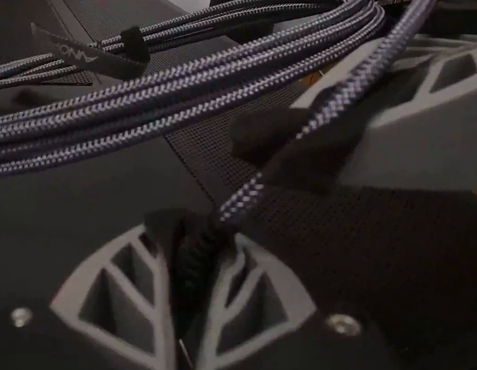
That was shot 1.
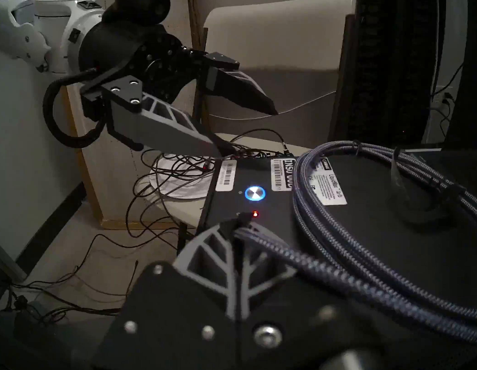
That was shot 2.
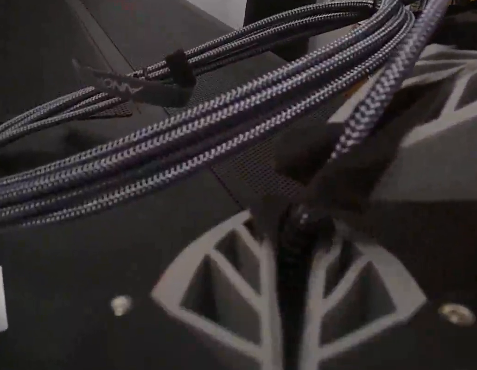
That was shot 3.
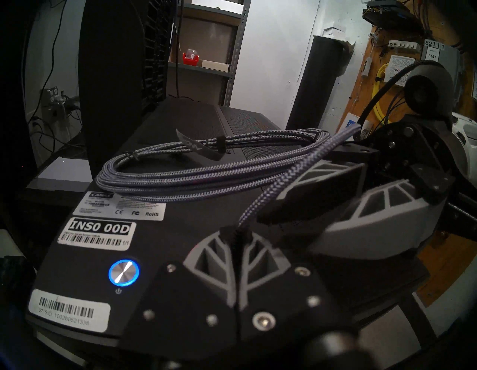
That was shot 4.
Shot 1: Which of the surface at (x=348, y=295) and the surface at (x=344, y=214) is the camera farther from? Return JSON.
{"estimate": "surface at (x=344, y=214)"}
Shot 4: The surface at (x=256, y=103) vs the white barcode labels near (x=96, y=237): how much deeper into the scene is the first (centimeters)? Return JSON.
{"estimate_cm": 152.0}
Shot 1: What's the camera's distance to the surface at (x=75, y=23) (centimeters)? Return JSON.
{"estimate_cm": 36.5}
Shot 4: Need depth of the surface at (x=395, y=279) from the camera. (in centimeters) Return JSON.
{"estimate_cm": 12.9}
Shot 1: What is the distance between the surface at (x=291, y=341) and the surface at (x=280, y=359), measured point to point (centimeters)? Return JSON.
{"estimate_cm": 0.5}
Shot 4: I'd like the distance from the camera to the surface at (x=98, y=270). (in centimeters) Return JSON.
{"estimate_cm": 9.2}
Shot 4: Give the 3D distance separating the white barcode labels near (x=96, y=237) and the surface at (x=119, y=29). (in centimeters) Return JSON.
{"estimate_cm": 37.5}
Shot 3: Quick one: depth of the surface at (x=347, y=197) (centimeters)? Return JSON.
{"estimate_cm": 8.7}
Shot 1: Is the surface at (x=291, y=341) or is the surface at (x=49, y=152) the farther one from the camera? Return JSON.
{"estimate": "surface at (x=49, y=152)"}
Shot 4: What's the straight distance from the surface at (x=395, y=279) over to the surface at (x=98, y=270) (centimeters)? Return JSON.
{"estimate_cm": 22.4}
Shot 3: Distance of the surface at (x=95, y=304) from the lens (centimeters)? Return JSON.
{"estimate_cm": 15.8}
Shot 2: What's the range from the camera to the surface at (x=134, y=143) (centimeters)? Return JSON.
{"estimate_cm": 15.1}
